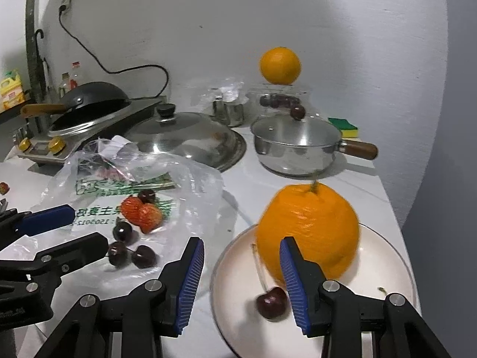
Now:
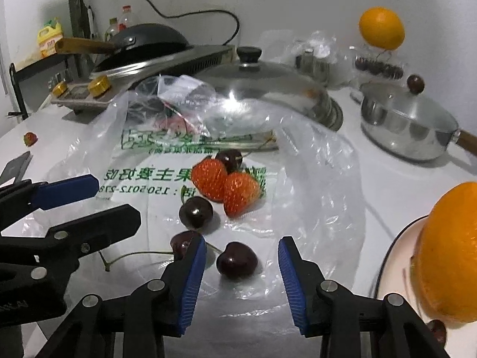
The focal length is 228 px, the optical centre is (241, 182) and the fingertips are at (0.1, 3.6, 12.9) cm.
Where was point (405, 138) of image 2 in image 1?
[286, 160]
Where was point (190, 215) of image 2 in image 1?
[118, 233]
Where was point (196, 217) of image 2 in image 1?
[121, 234]
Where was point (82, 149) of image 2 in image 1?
[50, 195]
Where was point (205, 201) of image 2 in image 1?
[127, 224]
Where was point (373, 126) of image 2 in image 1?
[262, 155]
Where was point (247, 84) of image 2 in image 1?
[167, 136]
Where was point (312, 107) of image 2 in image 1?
[216, 147]
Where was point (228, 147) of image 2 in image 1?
[147, 188]
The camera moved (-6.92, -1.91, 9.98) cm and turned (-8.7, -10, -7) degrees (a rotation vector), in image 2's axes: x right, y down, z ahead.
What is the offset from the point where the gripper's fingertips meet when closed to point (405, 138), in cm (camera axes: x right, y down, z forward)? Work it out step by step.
Match in image 1: (286, 160)
Lens distortion: too large to triangulate
Depth ≈ 22.9 cm
Right of the camera ≈ 20.6 cm
Down from the camera ≈ -5.6 cm
From the fingertips = (right, down, depth) − fingertips = (20.6, -5.6, 22.9) − (0.1, 3.6, 12.9) = (20.5, -9.2, 10.0) cm
Between the fingers? no
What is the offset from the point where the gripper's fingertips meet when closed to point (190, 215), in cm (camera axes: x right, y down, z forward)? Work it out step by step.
Match in image 1: (118, 233)
Lens distortion: too large to triangulate
Depth ≈ 17.3 cm
Right of the camera = (x − centre x) × depth / focal length = (190 − 241) × 17.3 / 228 = -3.9 cm
Down from the camera = (y − centre y) × depth / focal length = (215 − 182) × 17.3 / 228 = 2.5 cm
From the fingertips = (right, down, depth) − fingertips = (-3.9, 2.5, 17.3) − (0.1, 3.6, 12.9) = (-4.0, -1.1, 4.4) cm
Between the fingers? no
